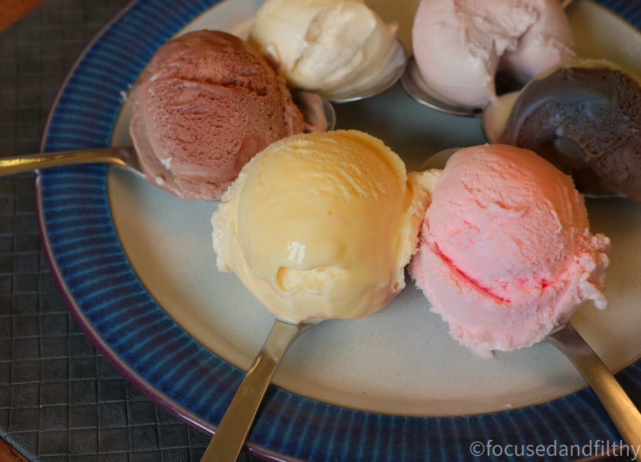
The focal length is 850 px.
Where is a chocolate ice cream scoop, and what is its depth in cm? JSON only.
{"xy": [208, 112], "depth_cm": 25.8}
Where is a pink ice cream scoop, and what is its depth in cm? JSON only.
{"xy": [507, 248], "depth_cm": 22.8}
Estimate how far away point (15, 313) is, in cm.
26.3
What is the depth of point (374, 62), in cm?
28.5
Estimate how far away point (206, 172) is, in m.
0.261
